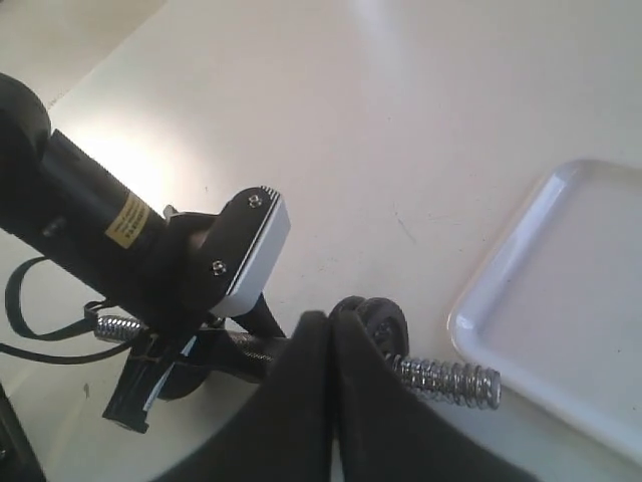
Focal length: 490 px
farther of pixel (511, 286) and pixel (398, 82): pixel (398, 82)
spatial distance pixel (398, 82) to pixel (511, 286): 0.305 m
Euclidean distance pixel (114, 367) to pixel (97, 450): 0.077 m
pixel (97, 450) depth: 0.434 m
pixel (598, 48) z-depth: 0.500 m
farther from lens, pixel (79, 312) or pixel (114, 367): pixel (79, 312)
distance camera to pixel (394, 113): 0.557 m
